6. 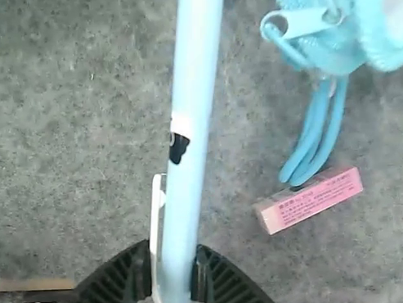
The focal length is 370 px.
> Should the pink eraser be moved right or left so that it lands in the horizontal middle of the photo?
Left
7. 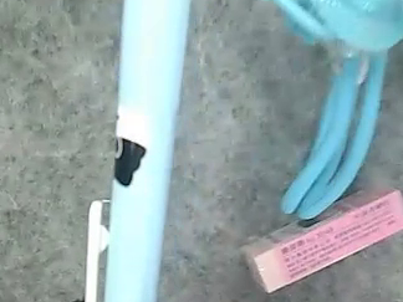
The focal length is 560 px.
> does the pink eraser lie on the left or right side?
Right
